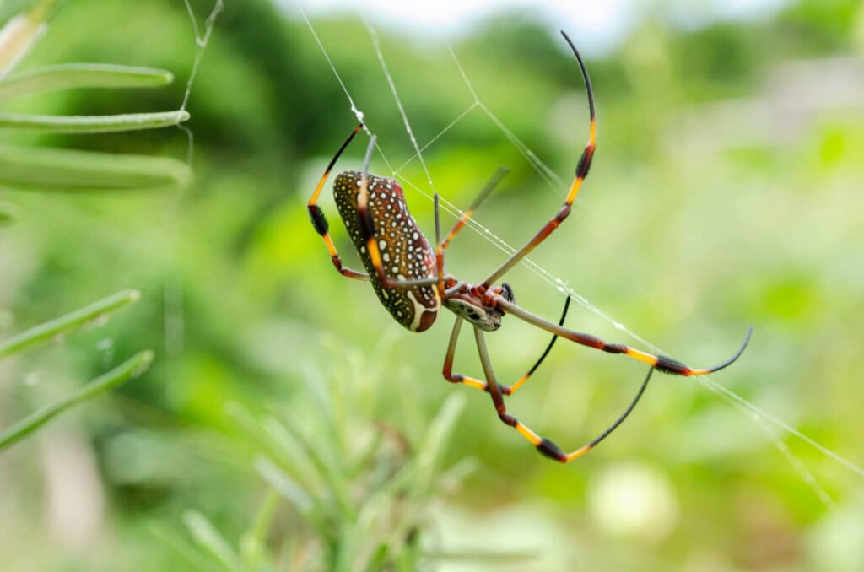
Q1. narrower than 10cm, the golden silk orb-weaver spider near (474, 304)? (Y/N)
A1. Y

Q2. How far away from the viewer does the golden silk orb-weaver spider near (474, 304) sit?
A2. 182mm

